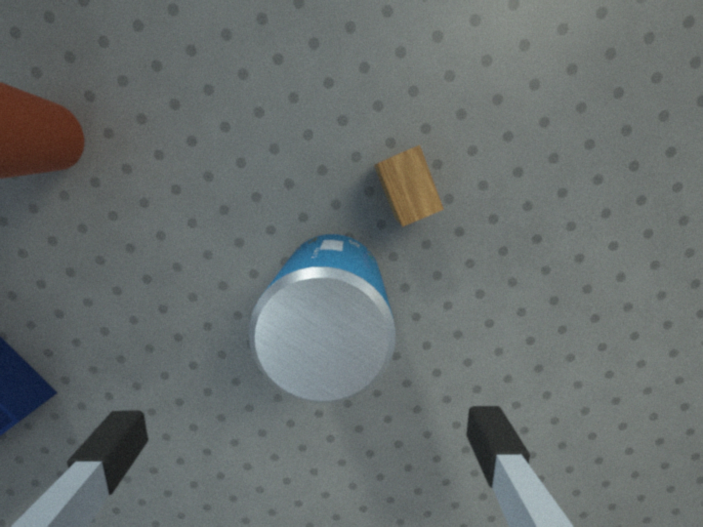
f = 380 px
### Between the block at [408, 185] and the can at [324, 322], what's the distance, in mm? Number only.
104

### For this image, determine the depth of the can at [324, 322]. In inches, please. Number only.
7.3

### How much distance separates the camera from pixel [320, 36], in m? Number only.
0.255

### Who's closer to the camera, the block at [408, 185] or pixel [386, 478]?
block at [408, 185]

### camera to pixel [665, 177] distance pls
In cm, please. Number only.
27.5

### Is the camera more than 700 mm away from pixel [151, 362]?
no

